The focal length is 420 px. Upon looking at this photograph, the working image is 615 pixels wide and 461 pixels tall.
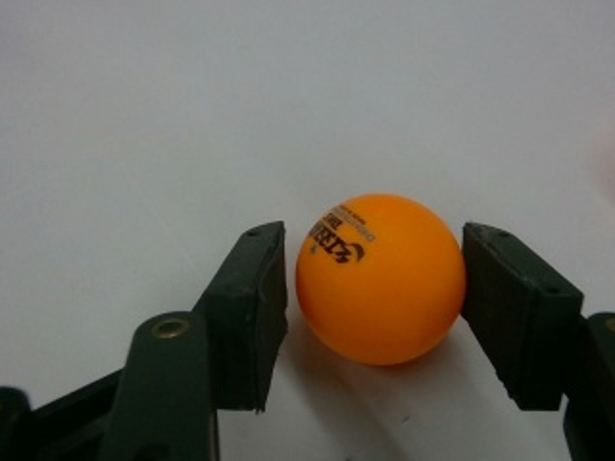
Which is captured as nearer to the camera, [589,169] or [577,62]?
[589,169]

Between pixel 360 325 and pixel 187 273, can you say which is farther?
pixel 187 273

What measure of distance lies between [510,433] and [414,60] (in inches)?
5.29

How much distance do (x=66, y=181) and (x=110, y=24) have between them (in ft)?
0.250

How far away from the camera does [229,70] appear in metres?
0.160

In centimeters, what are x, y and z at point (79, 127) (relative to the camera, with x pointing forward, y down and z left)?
(14.7, -3.5, 7.7)

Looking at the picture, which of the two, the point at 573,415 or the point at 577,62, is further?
the point at 577,62

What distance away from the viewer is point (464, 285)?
82 millimetres

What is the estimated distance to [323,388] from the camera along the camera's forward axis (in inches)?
4.20

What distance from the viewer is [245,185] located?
0.136m

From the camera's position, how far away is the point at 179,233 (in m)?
0.128

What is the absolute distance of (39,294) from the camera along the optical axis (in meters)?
0.119

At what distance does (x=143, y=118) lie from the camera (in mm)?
149

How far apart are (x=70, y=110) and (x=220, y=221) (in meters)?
0.071

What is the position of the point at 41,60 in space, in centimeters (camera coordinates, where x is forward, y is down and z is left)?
(16.2, -6.3, 9.8)

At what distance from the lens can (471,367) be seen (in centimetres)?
10.9

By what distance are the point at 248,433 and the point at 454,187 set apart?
0.095m

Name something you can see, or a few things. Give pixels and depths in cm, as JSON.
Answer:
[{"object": "orange ball", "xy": [379, 279], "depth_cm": 6.9}]
